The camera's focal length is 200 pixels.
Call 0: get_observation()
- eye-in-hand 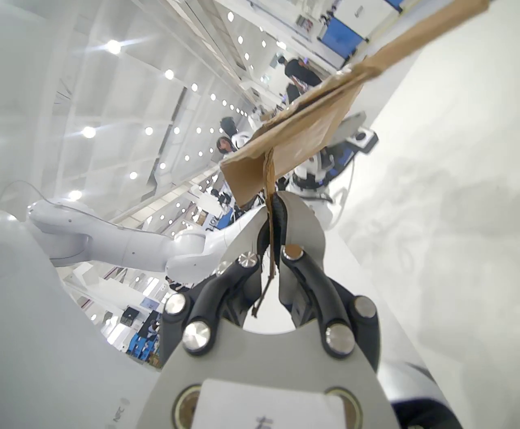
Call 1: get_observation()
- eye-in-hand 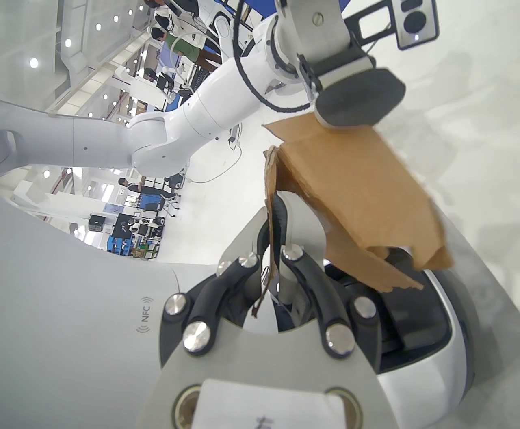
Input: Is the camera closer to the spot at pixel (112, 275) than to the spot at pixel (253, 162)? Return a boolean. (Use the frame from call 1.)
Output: true
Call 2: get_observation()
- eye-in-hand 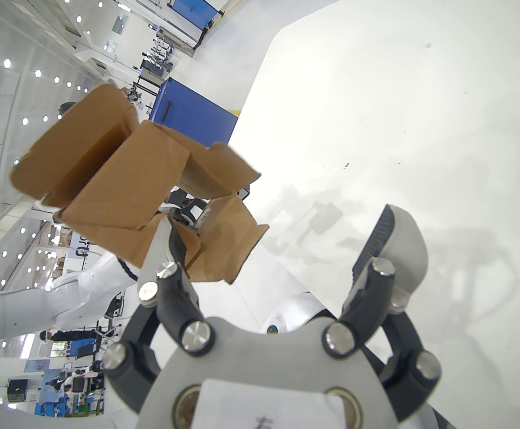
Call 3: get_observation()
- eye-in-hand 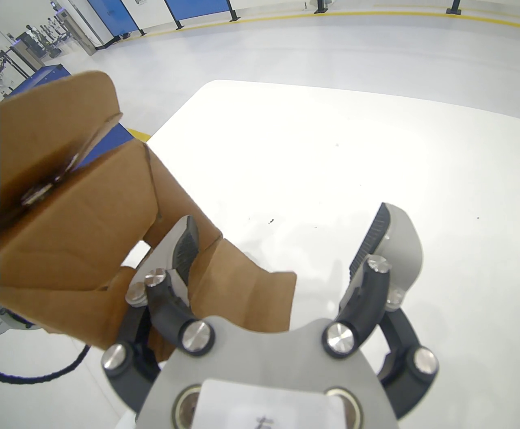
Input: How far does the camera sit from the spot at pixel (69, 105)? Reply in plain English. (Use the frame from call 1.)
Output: The estimated depth of the spot at pixel (69, 105) from the camera is 4.31 m.
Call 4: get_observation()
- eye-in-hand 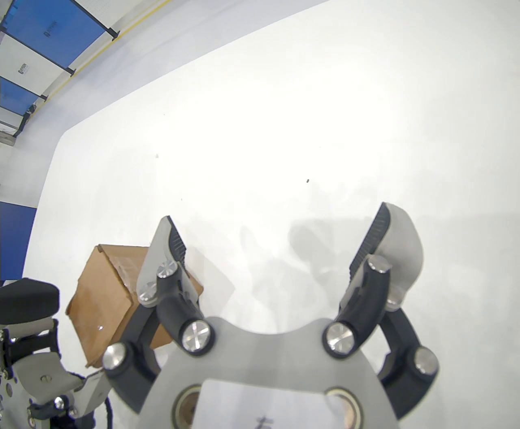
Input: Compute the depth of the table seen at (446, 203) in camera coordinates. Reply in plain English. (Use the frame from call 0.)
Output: The table seen at (446, 203) sits 0.26 m from the camera.
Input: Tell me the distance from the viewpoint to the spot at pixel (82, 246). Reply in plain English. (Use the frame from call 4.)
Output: Relative to the camera, the spot at pixel (82, 246) sits at a depth of 0.34 m.
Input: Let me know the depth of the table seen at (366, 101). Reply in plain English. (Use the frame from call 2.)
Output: The estimated depth of the table seen at (366, 101) from the camera is 0.32 m.
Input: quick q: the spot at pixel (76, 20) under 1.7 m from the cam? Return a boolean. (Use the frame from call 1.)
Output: false
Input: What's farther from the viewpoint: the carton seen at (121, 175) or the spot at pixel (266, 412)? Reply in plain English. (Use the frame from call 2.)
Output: In terms of distance to the camera, between the carton seen at (121, 175) and the spot at pixel (266, 412) the larger belongs to the carton seen at (121, 175).
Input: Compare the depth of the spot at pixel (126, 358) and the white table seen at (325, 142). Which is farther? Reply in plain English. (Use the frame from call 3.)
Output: Ranking the spot at pixel (126, 358) and the white table seen at (325, 142) by depth, the farther comes out as the white table seen at (325, 142).
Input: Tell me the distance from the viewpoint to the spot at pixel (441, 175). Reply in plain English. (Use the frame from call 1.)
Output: Looking through the camera, the spot at pixel (441, 175) is about 0.23 m away.
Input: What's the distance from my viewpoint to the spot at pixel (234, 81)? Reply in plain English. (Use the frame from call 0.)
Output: The range from the camera to the spot at pixel (234, 81) is 6.56 m.
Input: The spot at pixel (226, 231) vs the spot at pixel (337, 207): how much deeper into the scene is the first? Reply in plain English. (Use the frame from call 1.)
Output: Subtracting the depth of the spot at pixel (337, 207) from that of the spot at pixel (226, 231) gives 2.16 m.
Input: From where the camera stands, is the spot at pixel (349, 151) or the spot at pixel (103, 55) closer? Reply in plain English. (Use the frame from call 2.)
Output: Between the spot at pixel (349, 151) and the spot at pixel (103, 55), the one that comes first in depth is the spot at pixel (349, 151).
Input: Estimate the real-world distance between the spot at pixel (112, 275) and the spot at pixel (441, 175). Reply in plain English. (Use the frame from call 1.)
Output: The distance from the spot at pixel (112, 275) to the spot at pixel (441, 175) is 0.41 m.
